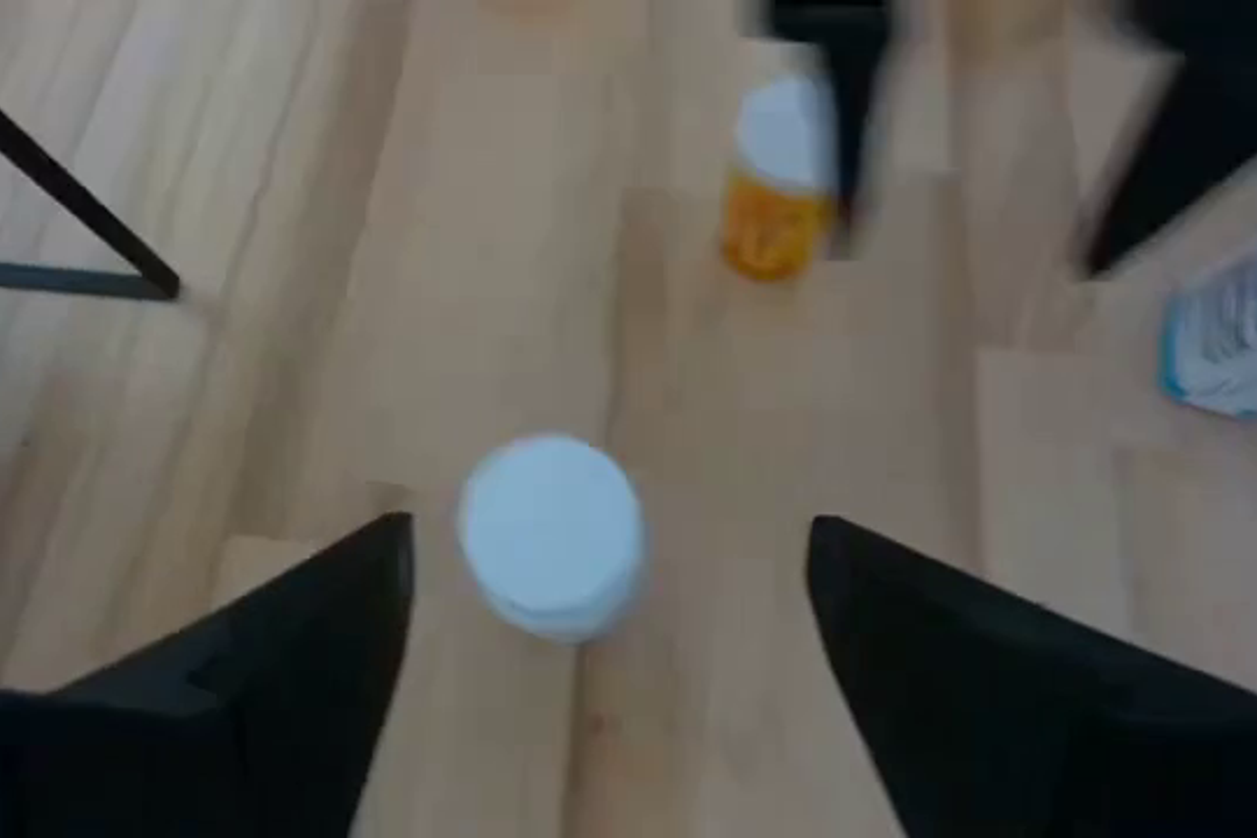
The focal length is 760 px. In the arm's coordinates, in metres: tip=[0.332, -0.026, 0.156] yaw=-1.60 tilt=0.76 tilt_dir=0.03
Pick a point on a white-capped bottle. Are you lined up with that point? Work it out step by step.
White-capped bottle: at (550, 534)
Going straight down, the gripper lands at: (618, 668)
Offset right in the image: about -0.017 m
Offset up in the image: about 0.023 m
Image right, in the arm's axes = (cos(yaw), sin(yaw)) = (cos(-1.60), sin(-1.60)) = (-0.029, -1.000)
Image up, in the arm's axes = (-sin(yaw), cos(yaw)) = (1.000, -0.029)
Move = offset right * image right + offset up * image up = -0.017 * (-0.029, -1.000) + 0.023 * (1.000, -0.029) = (0.023, 0.016) m
New position = tip + move = (0.332, -0.026) + (0.023, 0.016) = (0.355, -0.010) m
Distance to move = sqrt(0.023^2 + 0.016^2) = 0.028 m
Lined up (within 0.02 m)? 0.028 >= 0.02, so no
